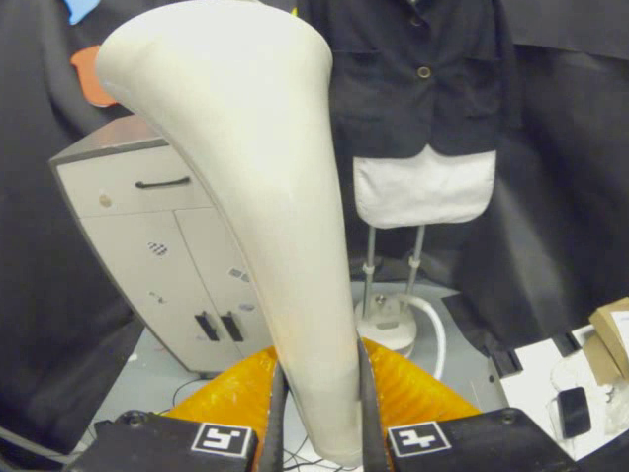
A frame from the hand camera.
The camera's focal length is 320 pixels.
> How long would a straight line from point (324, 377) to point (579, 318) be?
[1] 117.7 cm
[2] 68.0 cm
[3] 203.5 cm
[1] 117.7 cm
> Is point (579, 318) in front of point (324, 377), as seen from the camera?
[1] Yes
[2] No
[2] No
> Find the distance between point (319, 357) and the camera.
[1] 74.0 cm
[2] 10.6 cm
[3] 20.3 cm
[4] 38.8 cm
[2] 10.6 cm
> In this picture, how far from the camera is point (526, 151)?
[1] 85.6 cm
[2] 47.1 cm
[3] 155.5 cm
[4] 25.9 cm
[1] 85.6 cm
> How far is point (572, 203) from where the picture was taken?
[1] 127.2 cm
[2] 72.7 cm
[2] 72.7 cm
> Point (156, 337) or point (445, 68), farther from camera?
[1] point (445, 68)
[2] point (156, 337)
[2] point (156, 337)
